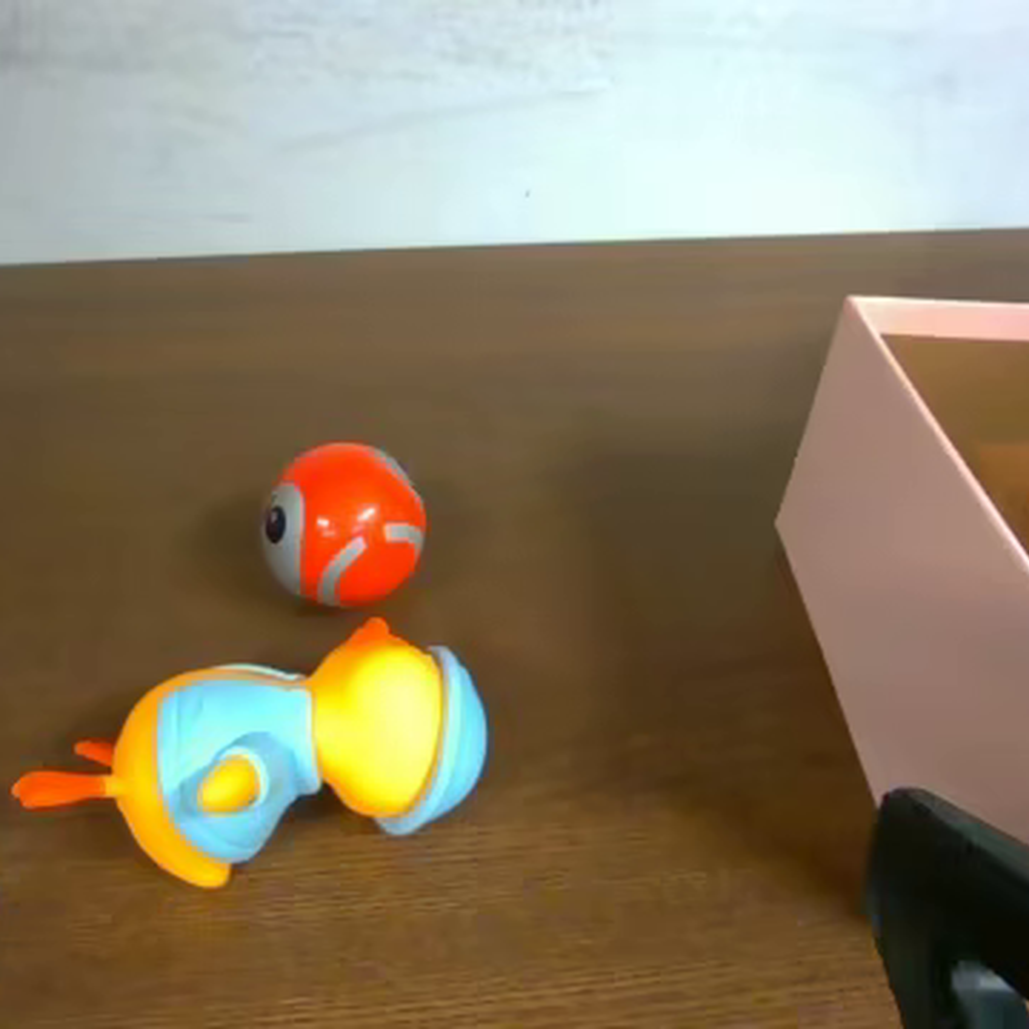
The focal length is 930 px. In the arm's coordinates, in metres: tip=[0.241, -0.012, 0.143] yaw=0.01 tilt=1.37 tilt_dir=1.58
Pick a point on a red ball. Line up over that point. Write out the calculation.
Red ball: pixel (347, 510)
Spot straight below the gripper: below the image
Gap right in the image ~ -0.028 m
Gap up in the image ~ 0.192 m
Image right, in the arm's axes = (cos(yaw), sin(yaw)) = (cos(0.01), sin(0.01)) = (1.000, 0.010)
Image up, in the arm's axes = (-sin(yaw), cos(yaw)) = (-0.010, 1.000)
Move = gap right * image right + gap up * image up = -0.028 * (1.000, 0.010) + 0.192 * (-0.010, 1.000) = (-0.030, 0.192) m
Target = tip + move = (0.241, -0.012) + (-0.030, 0.192) = (0.211, 0.180) m
Length of the move = sqrt((-0.030)**2 + 0.192**2) = 0.194 m
Lined up already (within 0.02 m)? 0.194 >= 0.02, so no
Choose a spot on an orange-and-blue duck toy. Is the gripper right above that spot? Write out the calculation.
Orange-and-blue duck toy: pixel (244, 733)
Spot straight below the gripper: below the image
Gap right in the image ~ -0.047 m
Gap up in the image ~ 0.099 m
Image right, in the arm's axes = (cos(yaw), sin(yaw)) = (cos(0.01), sin(0.01)) = (1.000, 0.010)
Image up, in the arm's axes = (-sin(yaw), cos(yaw)) = (-0.010, 1.000)
Move = gap right * image right + gap up * image up = -0.047 * (1.000, 0.010) + 0.099 * (-0.010, 1.000) = (-0.048, 0.099) m
Target = tip + move = (0.241, -0.012) + (-0.048, 0.099) = (0.193, 0.087) m
Length of the move = sqrt((-0.048)**2 + 0.099**2) = 0.110 m
Lined up (within 0.02 m)? 0.110 >= 0.02, so no
